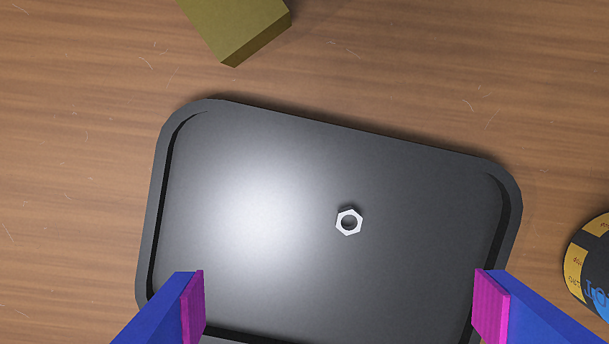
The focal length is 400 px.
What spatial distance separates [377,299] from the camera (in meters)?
0.279

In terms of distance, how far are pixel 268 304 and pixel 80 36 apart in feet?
0.696

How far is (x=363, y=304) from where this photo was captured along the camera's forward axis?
280 millimetres

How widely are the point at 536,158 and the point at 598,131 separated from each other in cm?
4.2

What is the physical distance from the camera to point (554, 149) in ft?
0.860

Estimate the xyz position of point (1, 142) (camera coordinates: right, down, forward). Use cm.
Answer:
(-19.7, -1.9, 26.1)

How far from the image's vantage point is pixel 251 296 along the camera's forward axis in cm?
27.8

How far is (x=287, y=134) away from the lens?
0.257m

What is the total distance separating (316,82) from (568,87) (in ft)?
0.524

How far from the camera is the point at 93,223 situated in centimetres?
27.1

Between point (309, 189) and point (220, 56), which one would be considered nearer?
point (220, 56)

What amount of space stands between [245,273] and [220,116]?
0.353 ft

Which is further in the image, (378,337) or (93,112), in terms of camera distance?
(378,337)

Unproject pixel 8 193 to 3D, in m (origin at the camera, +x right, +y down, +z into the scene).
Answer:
(-0.197, 0.015, 0.268)

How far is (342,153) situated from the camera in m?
0.260

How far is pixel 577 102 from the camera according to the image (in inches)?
10.10

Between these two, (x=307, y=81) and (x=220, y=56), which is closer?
(x=220, y=56)
